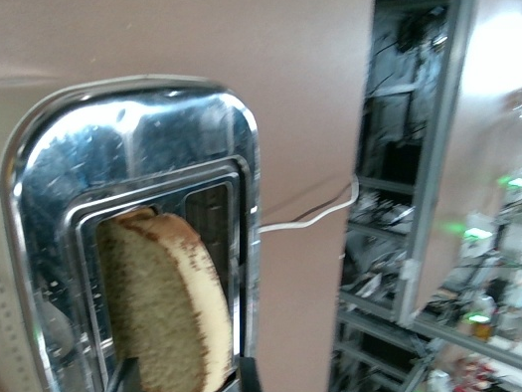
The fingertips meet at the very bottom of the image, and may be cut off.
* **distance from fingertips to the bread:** 3 cm.
